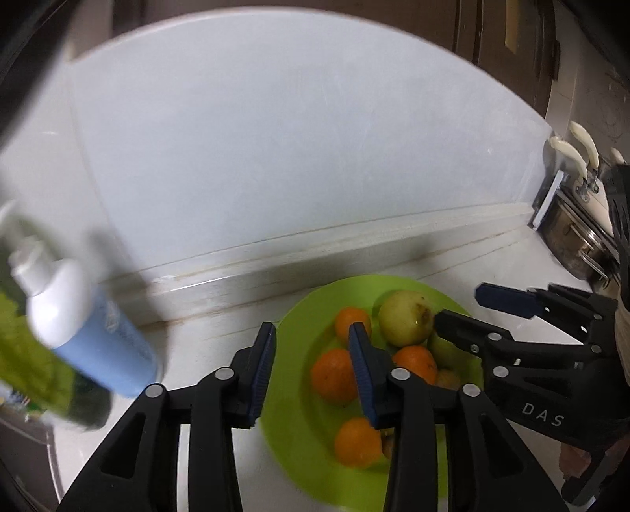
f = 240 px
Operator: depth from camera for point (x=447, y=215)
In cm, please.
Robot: 27.8 cm
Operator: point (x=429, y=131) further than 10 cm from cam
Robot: yes
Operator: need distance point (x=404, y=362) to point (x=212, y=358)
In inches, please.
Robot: 6.4 in
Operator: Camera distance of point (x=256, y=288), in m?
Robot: 0.229 m
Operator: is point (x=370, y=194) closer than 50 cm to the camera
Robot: yes
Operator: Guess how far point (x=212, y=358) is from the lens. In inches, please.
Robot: 7.6 in
